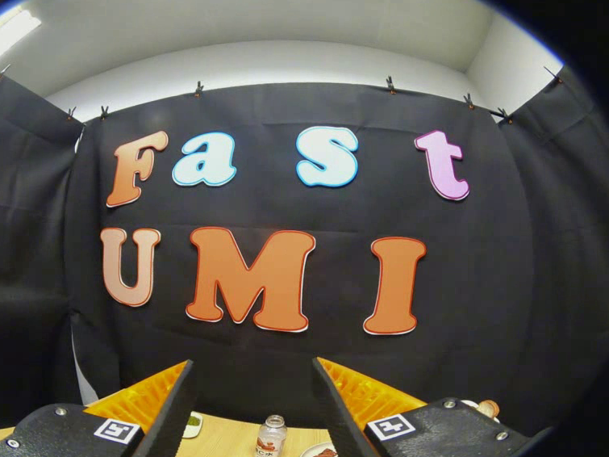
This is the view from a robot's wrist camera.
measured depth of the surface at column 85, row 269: 27.0 inches
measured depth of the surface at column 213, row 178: 29.3 inches
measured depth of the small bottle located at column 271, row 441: 13.4 inches
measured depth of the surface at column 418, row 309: 25.6 inches
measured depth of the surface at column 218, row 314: 25.6 inches
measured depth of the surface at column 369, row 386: 4.0 inches
